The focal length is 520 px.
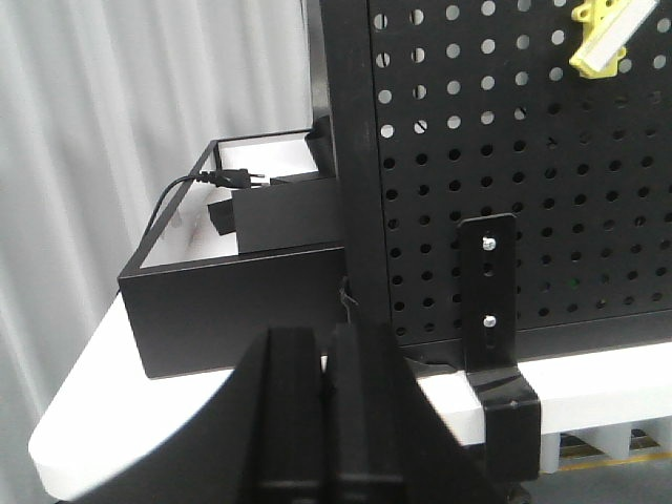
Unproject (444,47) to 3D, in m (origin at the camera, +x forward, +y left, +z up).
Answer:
(0.232, -0.054, 0.081)

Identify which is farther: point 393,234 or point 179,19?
point 179,19

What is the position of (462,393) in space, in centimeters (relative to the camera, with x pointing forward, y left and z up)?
(28.3, -7.5, -8.9)

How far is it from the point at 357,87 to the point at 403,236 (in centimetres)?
7.8

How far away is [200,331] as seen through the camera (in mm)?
312

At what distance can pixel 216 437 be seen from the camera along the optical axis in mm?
69

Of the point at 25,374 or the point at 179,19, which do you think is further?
the point at 25,374

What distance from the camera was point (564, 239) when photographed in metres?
0.269

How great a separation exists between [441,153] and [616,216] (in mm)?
99

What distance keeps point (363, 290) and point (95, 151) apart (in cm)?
87.7

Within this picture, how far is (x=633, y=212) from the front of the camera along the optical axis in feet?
0.871

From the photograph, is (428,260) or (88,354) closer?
(428,260)

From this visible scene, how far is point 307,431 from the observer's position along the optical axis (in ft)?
0.250

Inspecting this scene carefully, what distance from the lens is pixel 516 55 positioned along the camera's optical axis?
9.24 inches

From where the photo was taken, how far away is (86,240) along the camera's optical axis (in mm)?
1014

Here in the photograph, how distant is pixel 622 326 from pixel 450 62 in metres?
0.179

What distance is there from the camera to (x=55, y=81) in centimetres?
92.4
